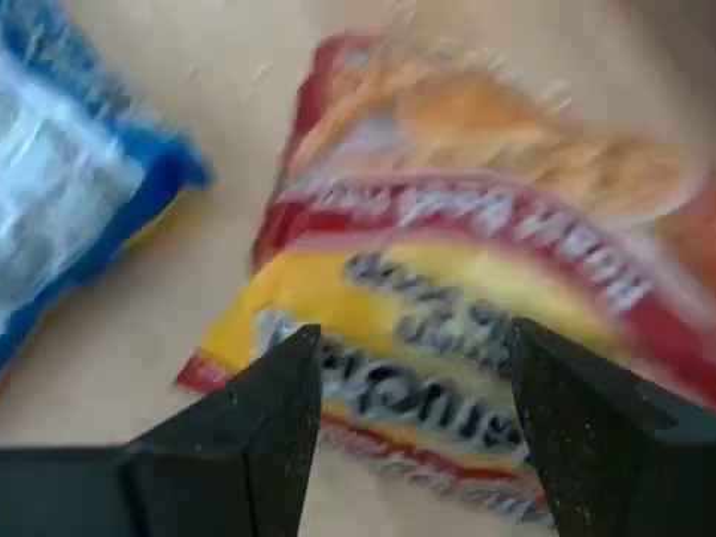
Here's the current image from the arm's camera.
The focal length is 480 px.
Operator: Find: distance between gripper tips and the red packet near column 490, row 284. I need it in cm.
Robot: 2.3 cm
